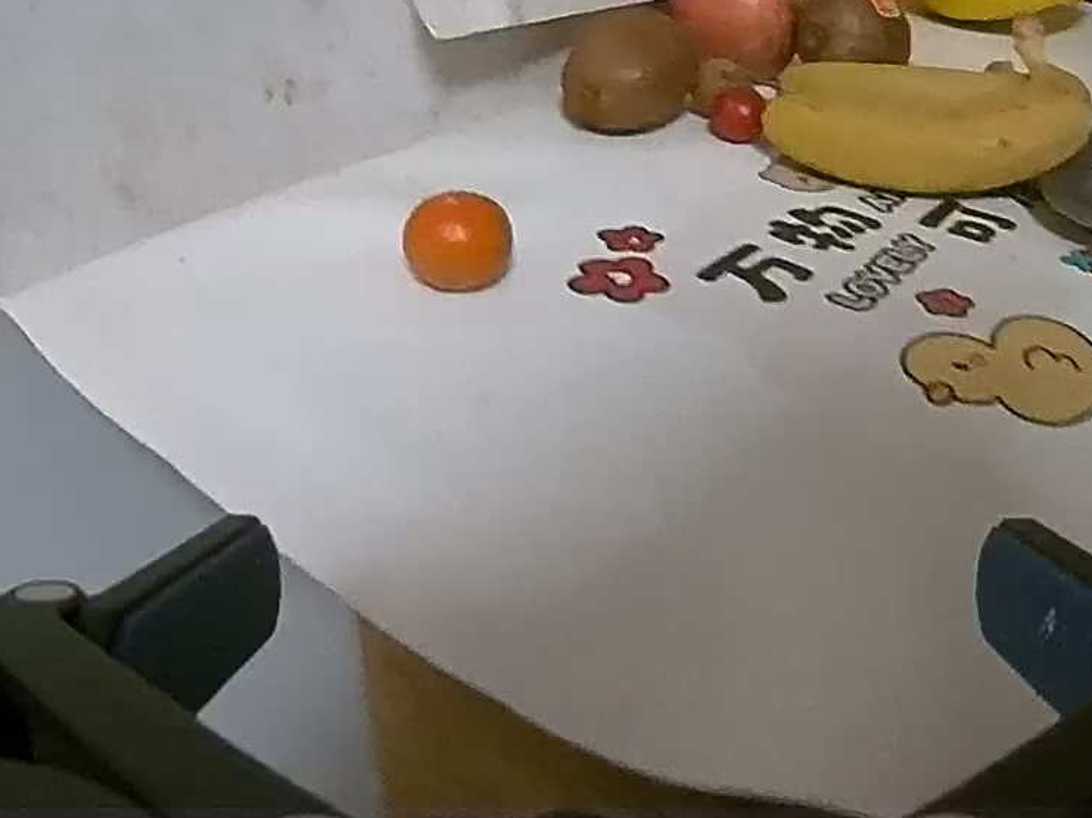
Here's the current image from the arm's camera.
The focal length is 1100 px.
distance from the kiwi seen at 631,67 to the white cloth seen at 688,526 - 252 millimetres.
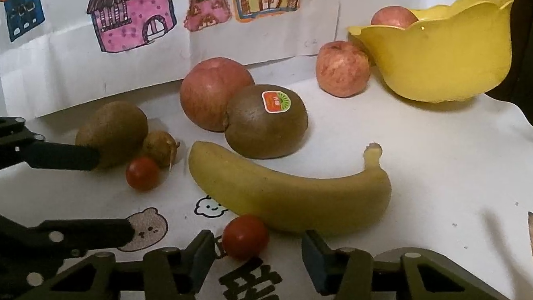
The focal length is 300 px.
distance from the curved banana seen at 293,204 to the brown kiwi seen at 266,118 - 68 millimetres.
